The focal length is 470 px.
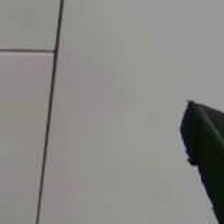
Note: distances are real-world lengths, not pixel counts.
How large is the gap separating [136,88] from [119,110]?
25 mm

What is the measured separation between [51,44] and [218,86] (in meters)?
0.138

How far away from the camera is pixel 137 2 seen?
343 mm

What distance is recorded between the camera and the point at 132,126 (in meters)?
0.421

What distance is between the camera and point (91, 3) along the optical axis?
0.336 meters

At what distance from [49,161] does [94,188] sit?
0.059 meters

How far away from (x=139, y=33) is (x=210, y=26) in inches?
1.89

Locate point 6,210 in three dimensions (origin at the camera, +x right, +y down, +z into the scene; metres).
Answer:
(-0.105, 0.100, 0.470)

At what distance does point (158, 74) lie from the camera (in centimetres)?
38.8

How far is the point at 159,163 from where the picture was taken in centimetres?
45.8

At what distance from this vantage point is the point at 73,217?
0.495 meters

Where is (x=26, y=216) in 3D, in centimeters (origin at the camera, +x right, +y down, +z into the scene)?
(-8.6, 10.7, 48.2)

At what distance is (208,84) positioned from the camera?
1.322 ft

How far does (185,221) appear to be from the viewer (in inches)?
20.60

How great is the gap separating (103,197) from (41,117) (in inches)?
4.92

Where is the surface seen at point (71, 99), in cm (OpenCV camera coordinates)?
(-3.3, -1.0, 39.0)

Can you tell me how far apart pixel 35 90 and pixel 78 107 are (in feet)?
0.133

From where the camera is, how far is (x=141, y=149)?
44.1 cm
